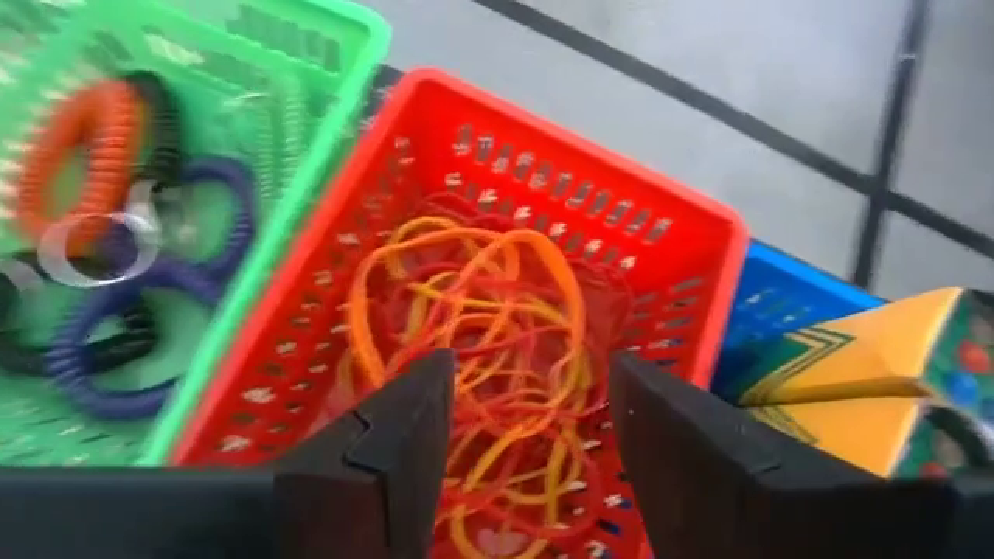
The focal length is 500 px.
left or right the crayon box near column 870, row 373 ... right
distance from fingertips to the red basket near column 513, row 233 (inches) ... 2.8
